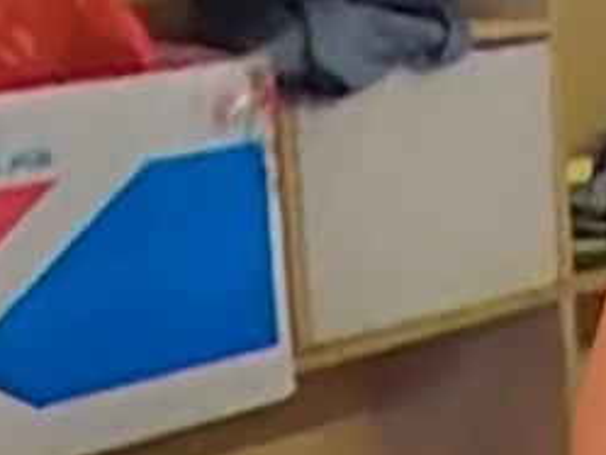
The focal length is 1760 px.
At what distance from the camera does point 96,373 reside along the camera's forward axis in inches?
51.42

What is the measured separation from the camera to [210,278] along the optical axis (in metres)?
1.310

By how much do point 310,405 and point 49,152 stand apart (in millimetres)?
308

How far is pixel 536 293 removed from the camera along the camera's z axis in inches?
65.19

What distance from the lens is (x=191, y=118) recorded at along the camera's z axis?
4.194 feet

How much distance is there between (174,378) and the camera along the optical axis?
1301 mm

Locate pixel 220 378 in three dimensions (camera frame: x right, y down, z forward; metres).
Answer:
(-0.061, 0.112, 1.319)

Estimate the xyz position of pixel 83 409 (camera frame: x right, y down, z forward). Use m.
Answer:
(-0.157, 0.131, 1.279)

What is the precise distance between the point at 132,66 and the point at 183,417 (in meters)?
0.276

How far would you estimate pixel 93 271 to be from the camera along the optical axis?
1296 millimetres

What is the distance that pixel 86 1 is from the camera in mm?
1372

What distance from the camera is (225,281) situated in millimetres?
1310

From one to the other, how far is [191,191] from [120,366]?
0.455ft

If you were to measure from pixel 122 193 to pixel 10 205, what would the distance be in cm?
12.9

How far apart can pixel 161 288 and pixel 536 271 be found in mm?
461

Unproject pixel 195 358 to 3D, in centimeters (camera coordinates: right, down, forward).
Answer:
(-7.9, 9.8, 131.7)

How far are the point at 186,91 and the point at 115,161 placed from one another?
0.077 meters

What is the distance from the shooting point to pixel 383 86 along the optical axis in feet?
4.923
